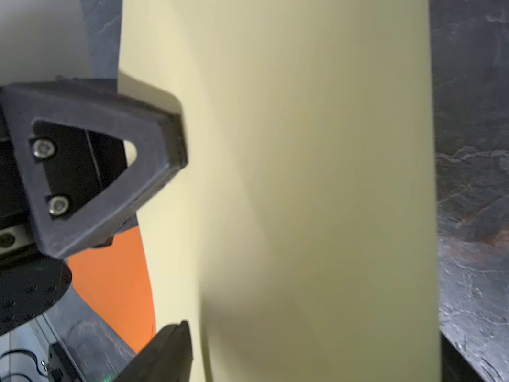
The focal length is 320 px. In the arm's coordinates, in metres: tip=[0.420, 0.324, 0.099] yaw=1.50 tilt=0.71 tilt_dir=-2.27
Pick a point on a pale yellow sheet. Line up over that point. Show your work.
Pale yellow sheet: pixel (276, 14)
Spot straight below the gripper: (389, 264)
Offset right in the image ≈ 0.018 m (measured parallel to the ground, though from here the point appears left of the landing spot)
Offset up in the image ≈ 0.077 m
Image right, in the arm's axes = (cos(yaw), sin(yaw)) = (cos(1.50), sin(1.50)) = (0.071, 0.997)
Image up, in the arm's axes = (-sin(yaw), cos(yaw)) = (-0.997, 0.071)
Move = offset right · image right + offset up · image up = 0.018 · (0.071, 0.997) + 0.077 · (-0.997, 0.071) = (-0.075, 0.023) m
Target = tip + move = (0.420, 0.324) + (-0.075, 0.023) = (0.345, 0.347) m
Distance to move = √((-0.075)² + 0.023²) = 0.078 m
Already lined up (within 0.02 m)? 0.078 ≥ 0.02, so no
